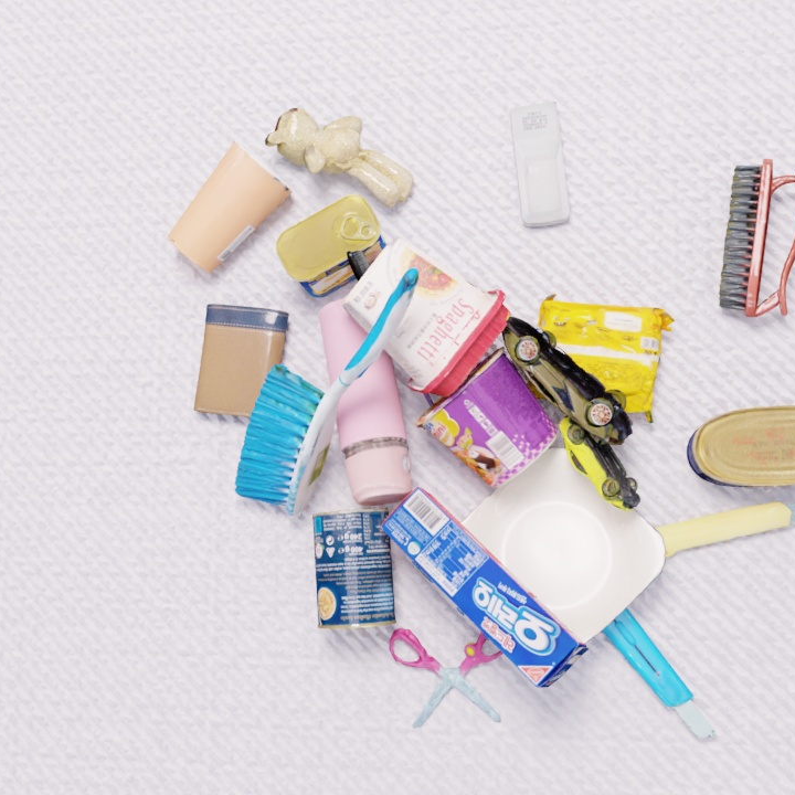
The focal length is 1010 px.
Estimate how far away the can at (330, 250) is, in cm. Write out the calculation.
Endpoints: (286, 272), (377, 218)
True size: about 10.6 cm
Size in the image = sqrt((377 - 286)^2 + (272 - 218)^2) = 106 px
Depth = focal length * true size / size in the image = 1010 * 10.6 / 106 = 101.0 cm
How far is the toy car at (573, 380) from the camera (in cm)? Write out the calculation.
Endpoints: (502, 331), (628, 437)
True size: about 15.1 cm
Size in the image = sqrt((628 - 502)^2 + (437 - 331)^2) = 165 px
Depth = focal length * true size / size in the image = 1010 * 15.1 / 165 = 92.4 cm
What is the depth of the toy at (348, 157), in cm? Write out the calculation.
Endpoints: (277, 119), (413, 181)
True size: about 15.4 cm
Size in the image = sqrt((413 - 277)^2 + (181 - 119)^2) = 149 px
Depth = focal length * true size / size in the image = 1010 * 15.4 / 149 = 104.4 cm
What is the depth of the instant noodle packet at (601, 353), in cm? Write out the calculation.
Endpoints: (536, 324), (661, 351)
True size: about 12.4 cm
Size in the image = sqrt((661 - 536)^2 + (351 - 324)^2) = 128 px
Depth = focal length * true size / size in the image = 1010 * 12.4 / 128 = 97.8 cm
